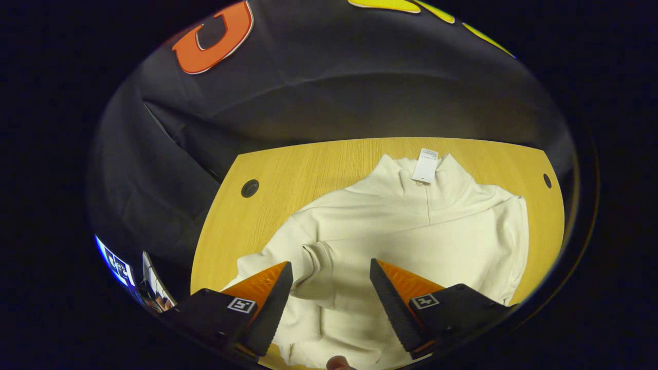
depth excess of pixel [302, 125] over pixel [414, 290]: 299 mm
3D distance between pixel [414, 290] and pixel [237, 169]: 541 mm
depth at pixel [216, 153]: 521 mm
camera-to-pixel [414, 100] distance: 257 mm
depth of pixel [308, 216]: 278 mm
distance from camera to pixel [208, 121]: 367 mm
